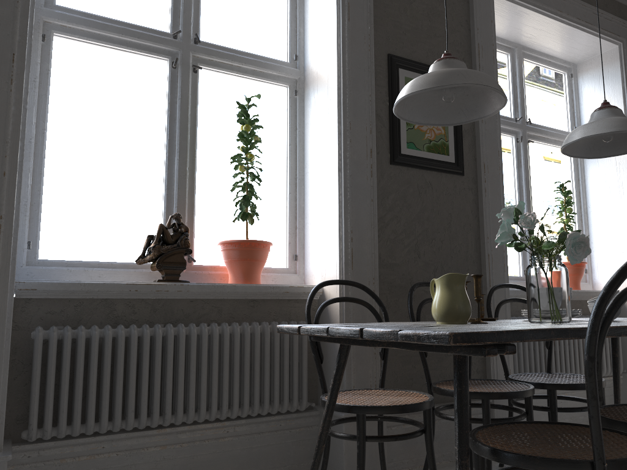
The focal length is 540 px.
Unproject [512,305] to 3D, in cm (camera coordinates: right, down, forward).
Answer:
(113, 46, 351)

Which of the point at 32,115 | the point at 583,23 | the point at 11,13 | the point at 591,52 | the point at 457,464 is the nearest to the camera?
the point at 457,464

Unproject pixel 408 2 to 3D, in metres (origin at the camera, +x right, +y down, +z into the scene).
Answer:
(0.40, -1.32, 3.08)

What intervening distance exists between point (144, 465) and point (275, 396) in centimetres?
61

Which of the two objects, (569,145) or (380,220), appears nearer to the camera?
(569,145)

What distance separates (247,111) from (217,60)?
34 centimetres

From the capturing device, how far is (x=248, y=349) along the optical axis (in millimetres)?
2451

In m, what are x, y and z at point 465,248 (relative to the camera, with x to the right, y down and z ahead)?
(0.72, 0.07, 3.06)

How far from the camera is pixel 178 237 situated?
8.14 feet

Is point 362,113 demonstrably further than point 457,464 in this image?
Yes

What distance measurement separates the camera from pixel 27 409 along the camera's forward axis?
2.08 metres

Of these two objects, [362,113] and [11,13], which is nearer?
[11,13]

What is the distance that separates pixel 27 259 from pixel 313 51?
1.77m

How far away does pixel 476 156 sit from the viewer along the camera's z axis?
320 cm

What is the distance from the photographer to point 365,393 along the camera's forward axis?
2219 mm

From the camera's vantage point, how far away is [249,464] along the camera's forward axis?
248 centimetres

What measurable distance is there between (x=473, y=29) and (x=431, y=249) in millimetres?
1417

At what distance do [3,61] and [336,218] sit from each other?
150 cm

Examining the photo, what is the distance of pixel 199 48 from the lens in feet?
9.15

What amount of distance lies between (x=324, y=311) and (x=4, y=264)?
140 centimetres

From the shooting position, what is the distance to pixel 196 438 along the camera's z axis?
92.9 inches

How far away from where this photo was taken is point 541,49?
4.19 meters

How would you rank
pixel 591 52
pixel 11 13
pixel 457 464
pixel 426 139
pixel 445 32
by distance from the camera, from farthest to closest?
pixel 591 52
pixel 445 32
pixel 426 139
pixel 11 13
pixel 457 464
